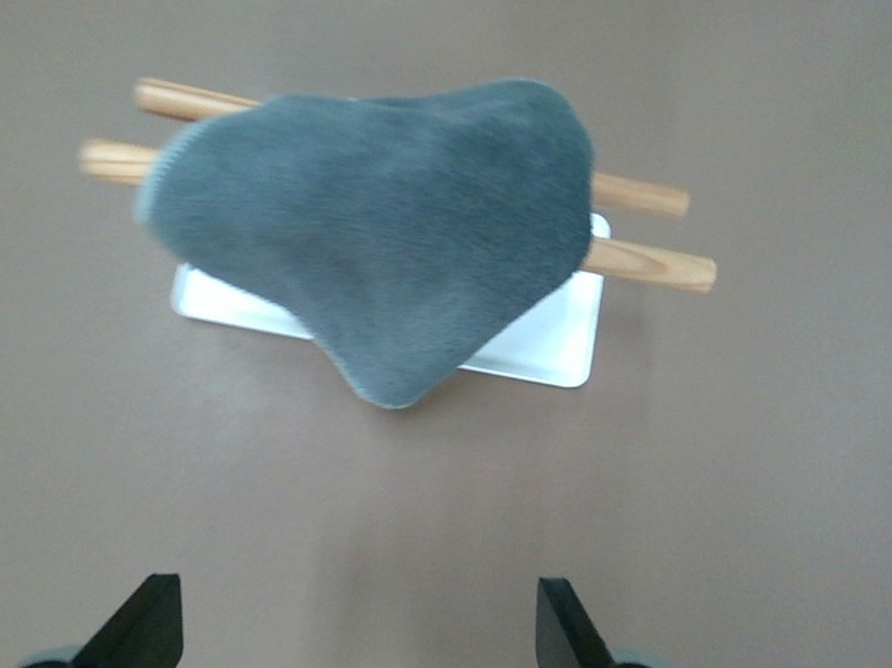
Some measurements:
**Question:** Does the end effector need a leftward or rightward shift to align with the small soft dark grey towel at [406, 224]?
**Answer:** right

**Question:** How far ahead, along the approach direction, is the small soft dark grey towel at [406, 224] from the gripper fingers in inches? Leave out the unit.
**Answer:** 1

